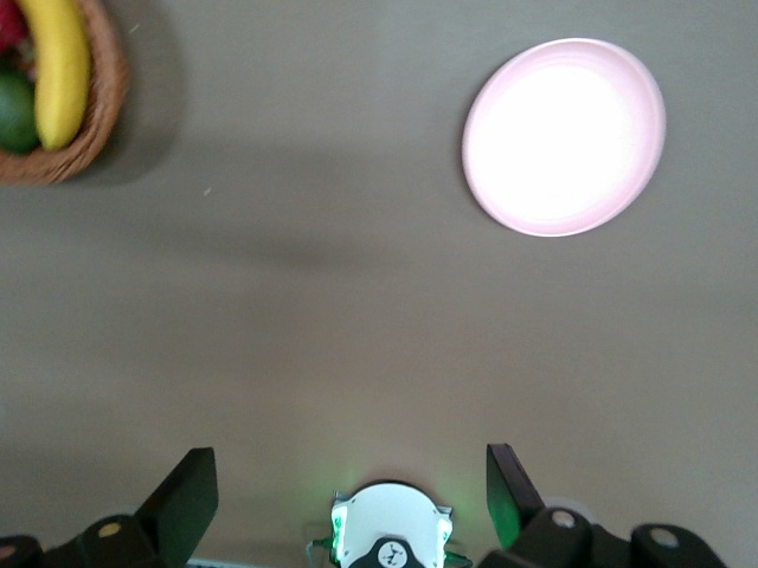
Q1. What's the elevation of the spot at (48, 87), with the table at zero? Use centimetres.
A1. around 5.8 cm

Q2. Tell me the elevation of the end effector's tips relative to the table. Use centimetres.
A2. around 40.1 cm

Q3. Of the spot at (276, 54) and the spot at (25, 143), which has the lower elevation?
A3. the spot at (276, 54)

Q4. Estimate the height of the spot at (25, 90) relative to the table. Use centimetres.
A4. around 5.3 cm

